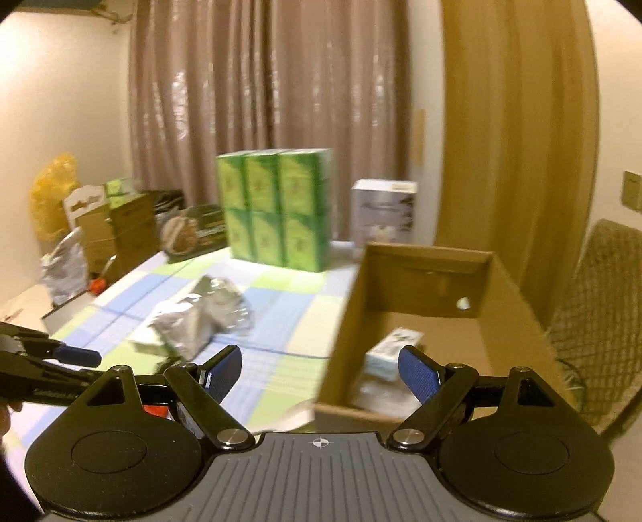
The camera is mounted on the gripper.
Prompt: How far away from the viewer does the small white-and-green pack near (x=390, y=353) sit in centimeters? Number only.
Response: 33.9

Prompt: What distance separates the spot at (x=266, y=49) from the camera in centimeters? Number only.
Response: 125.3

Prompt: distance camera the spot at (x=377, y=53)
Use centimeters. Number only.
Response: 115.9

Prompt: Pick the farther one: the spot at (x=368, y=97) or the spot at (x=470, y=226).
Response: spot at (x=368, y=97)

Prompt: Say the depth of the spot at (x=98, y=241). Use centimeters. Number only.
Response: 108.9

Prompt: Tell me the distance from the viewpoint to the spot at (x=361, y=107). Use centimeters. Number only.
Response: 133.0

